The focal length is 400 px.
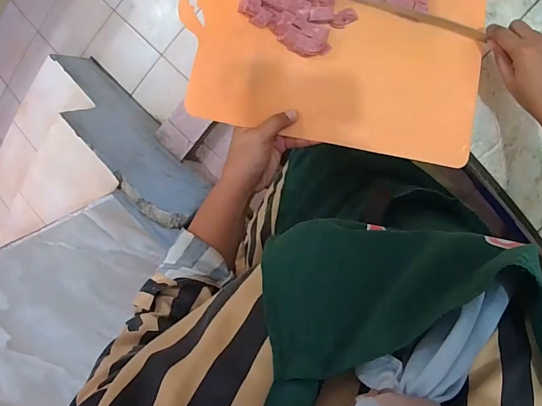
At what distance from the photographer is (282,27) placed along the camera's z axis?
0.43 metres

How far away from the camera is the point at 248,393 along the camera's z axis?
0.19m

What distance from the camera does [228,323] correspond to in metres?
0.23

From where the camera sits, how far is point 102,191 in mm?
967

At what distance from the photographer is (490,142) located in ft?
1.60

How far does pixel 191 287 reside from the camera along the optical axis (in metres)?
0.41

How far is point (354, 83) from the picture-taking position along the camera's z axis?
17.80 inches

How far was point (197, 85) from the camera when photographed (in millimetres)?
412

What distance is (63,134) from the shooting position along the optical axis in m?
0.95

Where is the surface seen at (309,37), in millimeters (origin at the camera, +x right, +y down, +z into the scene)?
(42, -192, 438)

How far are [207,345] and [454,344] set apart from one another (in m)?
0.14

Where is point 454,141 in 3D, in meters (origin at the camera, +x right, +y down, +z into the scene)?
(0.213, -0.073, 0.432)

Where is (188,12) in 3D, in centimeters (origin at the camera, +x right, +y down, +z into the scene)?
(-9.2, -20.1, 38.8)
